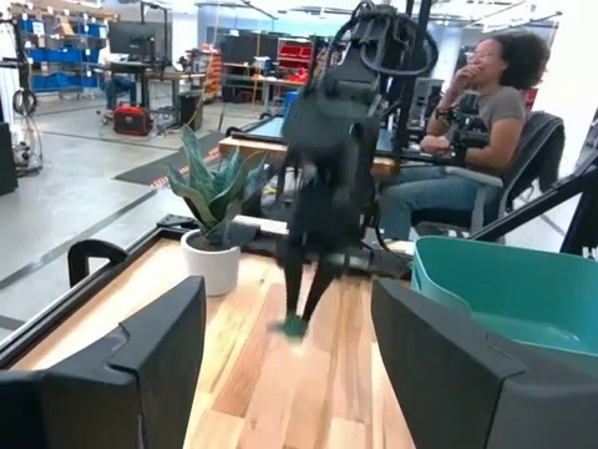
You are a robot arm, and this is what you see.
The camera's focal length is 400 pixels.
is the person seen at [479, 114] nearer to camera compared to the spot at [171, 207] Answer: yep
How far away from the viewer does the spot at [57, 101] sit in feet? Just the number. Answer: 19.1
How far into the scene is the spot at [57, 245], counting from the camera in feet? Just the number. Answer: 7.9
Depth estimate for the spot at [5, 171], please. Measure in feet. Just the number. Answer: 9.9
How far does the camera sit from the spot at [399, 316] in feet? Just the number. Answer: 0.3
